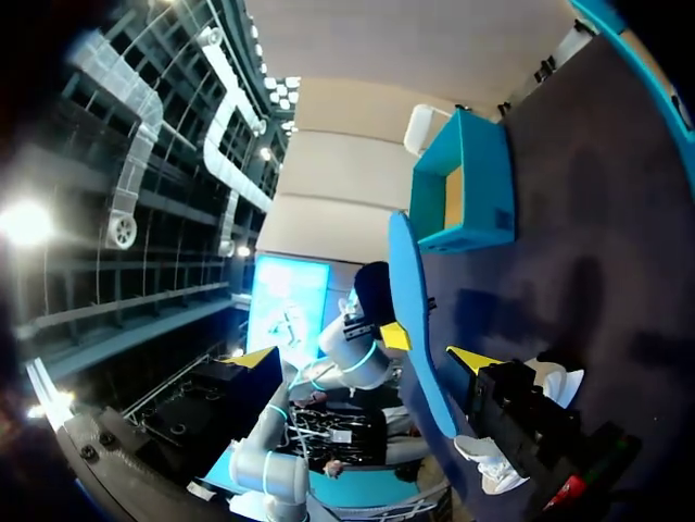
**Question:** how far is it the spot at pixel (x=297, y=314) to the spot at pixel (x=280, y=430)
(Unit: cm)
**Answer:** 140.1 cm

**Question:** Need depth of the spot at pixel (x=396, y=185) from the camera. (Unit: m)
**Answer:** 2.294 m

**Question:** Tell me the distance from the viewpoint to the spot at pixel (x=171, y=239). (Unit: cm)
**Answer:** 333.4 cm

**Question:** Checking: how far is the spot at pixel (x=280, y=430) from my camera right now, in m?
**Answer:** 0.476 m

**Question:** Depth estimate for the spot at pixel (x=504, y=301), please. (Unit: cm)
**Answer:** 42.0 cm

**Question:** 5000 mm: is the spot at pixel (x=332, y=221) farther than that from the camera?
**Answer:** No

